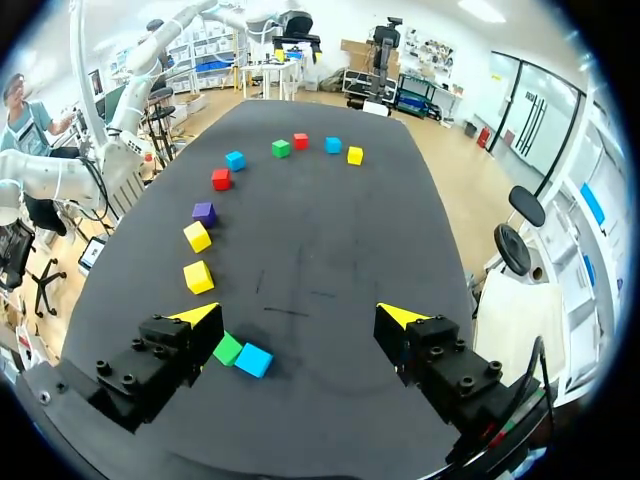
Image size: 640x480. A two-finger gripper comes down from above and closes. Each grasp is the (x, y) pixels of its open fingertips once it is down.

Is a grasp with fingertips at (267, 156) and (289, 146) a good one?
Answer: Yes

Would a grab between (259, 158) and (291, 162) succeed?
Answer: No

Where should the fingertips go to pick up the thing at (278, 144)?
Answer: [[267, 148], [297, 153]]

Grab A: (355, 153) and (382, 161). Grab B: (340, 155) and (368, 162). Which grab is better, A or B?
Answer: B

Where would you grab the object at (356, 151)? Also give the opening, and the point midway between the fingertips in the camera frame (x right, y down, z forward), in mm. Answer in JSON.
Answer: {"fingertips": [[343, 156], [365, 161]], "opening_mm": 53, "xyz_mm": [115, -177, 474]}

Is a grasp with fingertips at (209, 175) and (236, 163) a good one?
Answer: No

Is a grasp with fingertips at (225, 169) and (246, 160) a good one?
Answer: Yes

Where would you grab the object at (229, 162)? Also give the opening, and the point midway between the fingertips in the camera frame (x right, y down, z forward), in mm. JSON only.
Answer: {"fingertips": [[222, 170], [249, 159]], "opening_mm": 67, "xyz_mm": [-154, -150, 432]}

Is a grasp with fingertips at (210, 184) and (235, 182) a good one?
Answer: Yes

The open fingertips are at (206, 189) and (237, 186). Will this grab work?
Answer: Yes

